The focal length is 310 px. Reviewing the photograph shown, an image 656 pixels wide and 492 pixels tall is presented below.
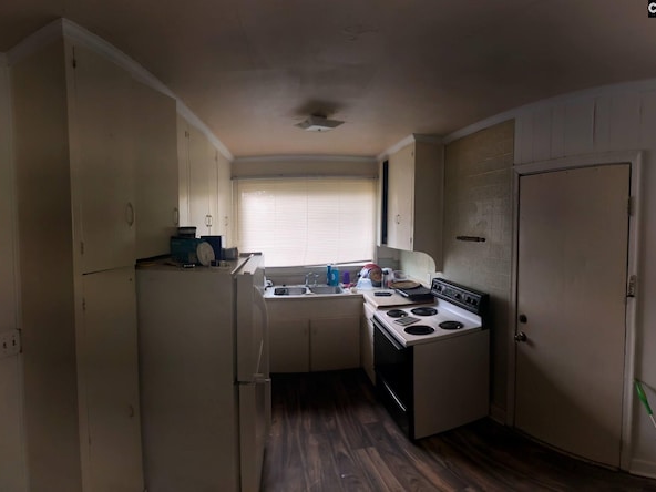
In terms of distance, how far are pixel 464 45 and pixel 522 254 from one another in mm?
1500

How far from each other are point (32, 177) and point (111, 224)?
0.32 metres

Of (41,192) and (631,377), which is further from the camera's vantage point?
(631,377)

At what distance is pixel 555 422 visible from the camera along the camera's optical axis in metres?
2.05

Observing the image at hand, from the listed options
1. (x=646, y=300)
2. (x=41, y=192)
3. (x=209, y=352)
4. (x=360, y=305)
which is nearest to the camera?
(x=41, y=192)

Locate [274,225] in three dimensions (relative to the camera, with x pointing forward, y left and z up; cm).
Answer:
(374, 66, 25)

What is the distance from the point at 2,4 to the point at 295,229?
2877 mm

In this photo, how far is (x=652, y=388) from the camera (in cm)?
177

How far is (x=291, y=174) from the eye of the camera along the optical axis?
371 cm

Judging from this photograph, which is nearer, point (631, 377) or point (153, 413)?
point (153, 413)

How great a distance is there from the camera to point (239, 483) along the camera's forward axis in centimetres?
157

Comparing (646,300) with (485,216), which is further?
(485,216)

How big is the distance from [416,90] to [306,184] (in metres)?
2.05

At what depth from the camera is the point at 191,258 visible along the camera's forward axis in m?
1.65

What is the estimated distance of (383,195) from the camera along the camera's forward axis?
143 inches

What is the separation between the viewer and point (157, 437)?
5.04 feet

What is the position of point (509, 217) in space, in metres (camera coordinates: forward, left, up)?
(2.30, -1.36, 0.21)

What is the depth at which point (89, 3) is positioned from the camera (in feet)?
3.50

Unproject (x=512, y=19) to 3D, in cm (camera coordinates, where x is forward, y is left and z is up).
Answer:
(119, -72, 88)

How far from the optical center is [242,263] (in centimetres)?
182

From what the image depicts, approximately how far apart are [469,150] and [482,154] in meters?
0.16

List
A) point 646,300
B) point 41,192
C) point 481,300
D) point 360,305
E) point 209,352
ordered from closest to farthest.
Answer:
point 41,192
point 209,352
point 646,300
point 481,300
point 360,305

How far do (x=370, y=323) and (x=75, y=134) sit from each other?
255cm
